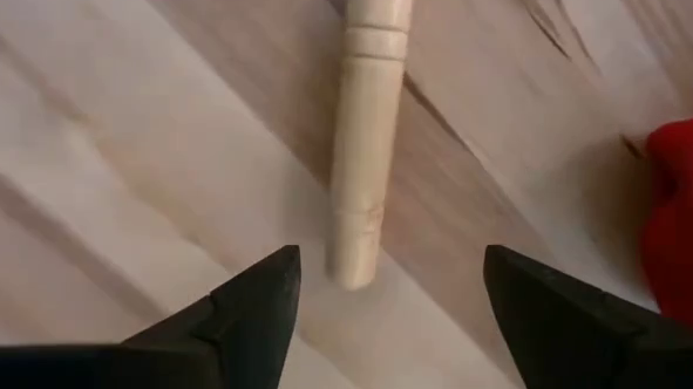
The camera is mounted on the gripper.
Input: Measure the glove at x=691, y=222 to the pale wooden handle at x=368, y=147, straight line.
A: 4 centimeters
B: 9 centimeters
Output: B
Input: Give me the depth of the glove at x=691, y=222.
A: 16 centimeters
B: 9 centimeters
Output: B
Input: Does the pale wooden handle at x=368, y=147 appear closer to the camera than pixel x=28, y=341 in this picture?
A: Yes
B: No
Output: A
